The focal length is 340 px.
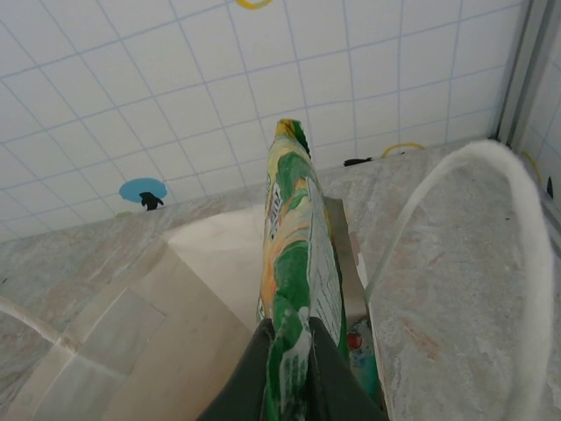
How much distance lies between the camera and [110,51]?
0.45 meters

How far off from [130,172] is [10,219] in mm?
287

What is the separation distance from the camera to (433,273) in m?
0.42

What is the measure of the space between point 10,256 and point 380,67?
2.439 ft

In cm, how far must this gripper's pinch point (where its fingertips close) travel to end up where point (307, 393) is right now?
2.0

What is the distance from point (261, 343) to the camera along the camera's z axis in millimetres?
76

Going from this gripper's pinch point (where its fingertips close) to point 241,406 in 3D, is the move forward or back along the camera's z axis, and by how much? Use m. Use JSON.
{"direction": "back", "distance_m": 0.040}

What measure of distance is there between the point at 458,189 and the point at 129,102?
1.644ft

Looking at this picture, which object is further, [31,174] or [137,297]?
[31,174]

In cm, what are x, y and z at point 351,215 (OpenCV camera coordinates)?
(10.2, 0.6, 51.4)

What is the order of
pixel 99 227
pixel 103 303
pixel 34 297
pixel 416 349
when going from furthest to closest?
pixel 99 227 → pixel 34 297 → pixel 416 349 → pixel 103 303

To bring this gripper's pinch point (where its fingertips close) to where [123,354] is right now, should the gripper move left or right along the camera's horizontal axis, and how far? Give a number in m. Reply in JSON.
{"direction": "left", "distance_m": 0.102}

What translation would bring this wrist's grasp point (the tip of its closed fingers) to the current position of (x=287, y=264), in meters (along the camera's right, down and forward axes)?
(-0.001, -0.020, 0.001)

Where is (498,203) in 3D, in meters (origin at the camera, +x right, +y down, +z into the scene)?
(0.294, -0.011, 0.466)

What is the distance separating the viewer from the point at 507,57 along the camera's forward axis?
48.2 cm

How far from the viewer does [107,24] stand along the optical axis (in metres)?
0.43

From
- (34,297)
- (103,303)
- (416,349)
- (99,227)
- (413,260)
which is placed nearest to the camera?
(103,303)

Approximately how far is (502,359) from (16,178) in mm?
764

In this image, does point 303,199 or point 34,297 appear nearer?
point 303,199

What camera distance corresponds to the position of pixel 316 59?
0.47 metres

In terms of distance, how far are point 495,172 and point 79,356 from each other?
54.8 centimetres

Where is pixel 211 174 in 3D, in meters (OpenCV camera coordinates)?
(-0.129, -0.065, 0.616)

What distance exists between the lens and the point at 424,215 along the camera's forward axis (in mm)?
483

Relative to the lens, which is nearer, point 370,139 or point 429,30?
point 429,30

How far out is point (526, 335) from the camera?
35.5 cm

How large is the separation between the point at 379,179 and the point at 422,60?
0.591ft

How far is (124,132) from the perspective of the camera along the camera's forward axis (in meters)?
0.54
